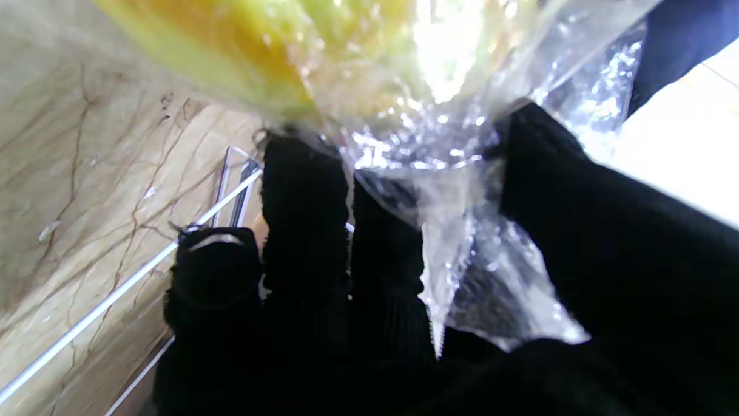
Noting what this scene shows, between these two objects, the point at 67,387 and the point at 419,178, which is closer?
the point at 419,178

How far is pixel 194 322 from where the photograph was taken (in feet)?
0.26

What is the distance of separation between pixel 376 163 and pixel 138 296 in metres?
0.28

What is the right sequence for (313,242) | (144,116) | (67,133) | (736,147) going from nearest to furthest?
1. (313,242)
2. (67,133)
3. (144,116)
4. (736,147)

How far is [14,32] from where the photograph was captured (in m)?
0.09

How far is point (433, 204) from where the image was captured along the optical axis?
101 millimetres

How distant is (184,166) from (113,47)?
0.348 feet

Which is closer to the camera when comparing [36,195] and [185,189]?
[36,195]

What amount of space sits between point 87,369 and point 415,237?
32.2 cm

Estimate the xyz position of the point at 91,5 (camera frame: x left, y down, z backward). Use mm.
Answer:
(89, -65, -102)

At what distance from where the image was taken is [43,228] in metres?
0.14

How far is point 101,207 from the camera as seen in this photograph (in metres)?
0.17

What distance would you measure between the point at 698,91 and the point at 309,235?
3.628 ft

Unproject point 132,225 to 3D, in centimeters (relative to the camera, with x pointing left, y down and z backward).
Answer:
(14.7, 1.0, -20.2)

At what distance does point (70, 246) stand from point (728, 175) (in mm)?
1029

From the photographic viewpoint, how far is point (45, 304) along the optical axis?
0.17 metres

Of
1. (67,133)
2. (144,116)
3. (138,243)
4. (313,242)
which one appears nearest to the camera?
(313,242)

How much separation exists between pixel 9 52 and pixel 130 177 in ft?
0.30

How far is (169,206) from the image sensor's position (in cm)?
23.0

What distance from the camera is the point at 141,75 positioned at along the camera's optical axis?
0.450 ft

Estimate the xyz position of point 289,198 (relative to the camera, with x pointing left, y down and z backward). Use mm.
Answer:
(21, -3, -88)

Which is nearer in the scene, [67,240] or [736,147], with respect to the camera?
[67,240]

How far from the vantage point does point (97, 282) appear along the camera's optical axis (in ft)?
0.67
